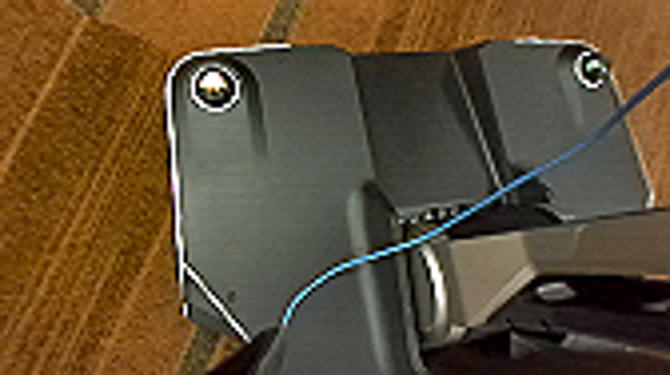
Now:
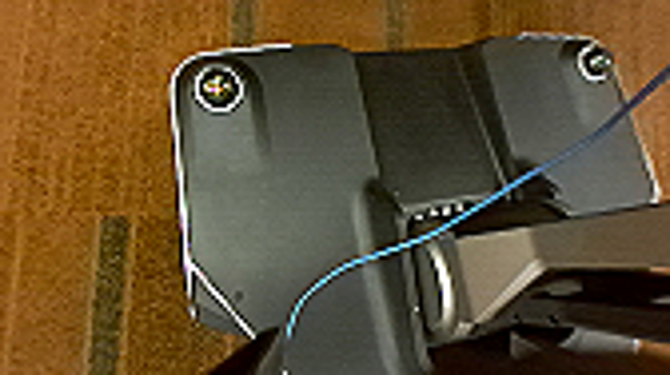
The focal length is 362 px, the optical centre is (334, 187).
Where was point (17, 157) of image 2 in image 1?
[58, 43]
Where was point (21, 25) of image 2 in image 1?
out of view
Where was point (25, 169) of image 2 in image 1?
[61, 56]
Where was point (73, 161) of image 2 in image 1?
[106, 64]
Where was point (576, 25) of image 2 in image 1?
hidden
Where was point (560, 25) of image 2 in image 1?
hidden
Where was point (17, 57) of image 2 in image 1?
out of view
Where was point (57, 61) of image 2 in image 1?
out of view
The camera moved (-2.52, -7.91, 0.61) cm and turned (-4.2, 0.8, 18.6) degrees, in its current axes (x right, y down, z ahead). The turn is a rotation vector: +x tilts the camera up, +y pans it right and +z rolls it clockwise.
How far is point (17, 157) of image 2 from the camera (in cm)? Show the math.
In image 1: (58, 43)
Lens distortion: small
Corrected for the turn = (58, 43) rotated by (4.2, -0.8, -18.6) degrees = (6, 111)
Parallax in y = 111 - 157 = -46 px
Pixels from centre = 111 - 187 = -76 px
Depth = (focal length * move down - pixels from centre * move ahead) / parallax = (362 * (-7.91) - (-76) * 0.61) / (-46) = (-2863.42 - (-46.36)) / (-46) = -2817.06 / (-46) = 61.2 cm
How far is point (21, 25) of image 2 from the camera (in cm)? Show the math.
In image 1: out of view, so can't triangulate
Estimated depth: about 63.5 cm
